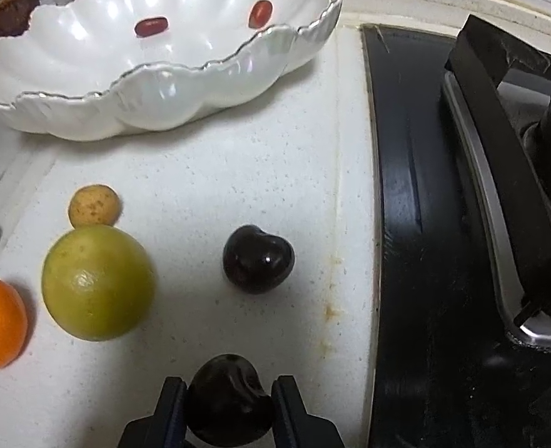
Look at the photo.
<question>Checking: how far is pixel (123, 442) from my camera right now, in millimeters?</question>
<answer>74 millimeters.</answer>
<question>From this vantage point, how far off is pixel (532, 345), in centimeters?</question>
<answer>13.3 centimeters.</answer>
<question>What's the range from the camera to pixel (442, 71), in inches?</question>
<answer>10.7 inches.</answer>
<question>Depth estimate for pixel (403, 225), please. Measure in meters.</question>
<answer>0.178 meters.</answer>
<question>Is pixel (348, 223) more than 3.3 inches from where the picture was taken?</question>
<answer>Yes.</answer>
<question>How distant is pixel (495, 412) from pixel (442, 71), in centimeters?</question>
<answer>24.9 centimeters.</answer>
